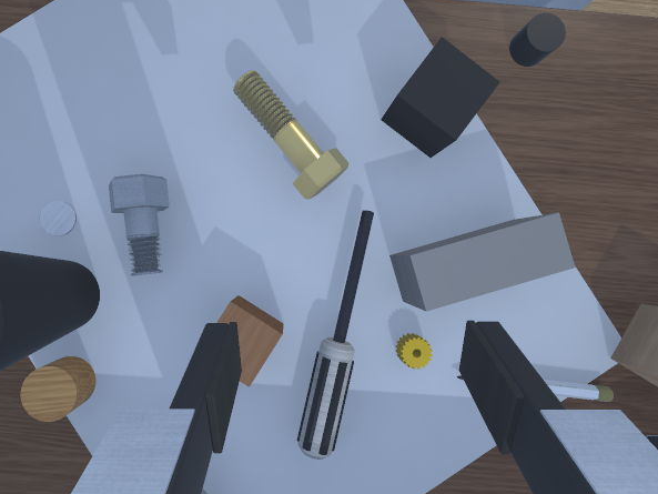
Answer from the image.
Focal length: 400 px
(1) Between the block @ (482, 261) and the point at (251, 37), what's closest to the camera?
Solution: Of the block @ (482, 261) and the point at (251, 37), the lower depth value goes to the block @ (482, 261).
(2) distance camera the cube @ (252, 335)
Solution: The depth of the cube @ (252, 335) is 0.23 m.
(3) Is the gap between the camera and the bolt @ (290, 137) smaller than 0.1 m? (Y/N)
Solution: N
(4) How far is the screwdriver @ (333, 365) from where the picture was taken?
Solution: Along the camera's viewing axis, the screwdriver @ (333, 365) is 0.24 m out.
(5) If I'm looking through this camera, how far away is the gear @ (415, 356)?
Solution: Measured from the camera, the gear @ (415, 356) is 0.26 m away.
